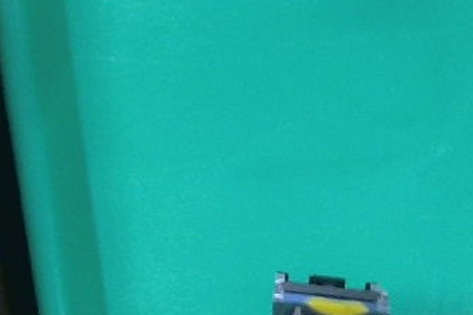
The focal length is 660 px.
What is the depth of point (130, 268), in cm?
27.8
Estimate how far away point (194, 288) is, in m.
0.282
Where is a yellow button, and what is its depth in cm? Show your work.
Pixel: (326, 307)
Opposite edges: (309, 306), (367, 311)
Apparent size = sqrt((367 - 309)**2 + (311 - 306)**2) = 58 px
Physical size ~ 1.4 cm
Depth = focal length * physical size / apparent size = 660 * 1.4 / 58 = 15.9 cm
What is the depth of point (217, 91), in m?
0.268
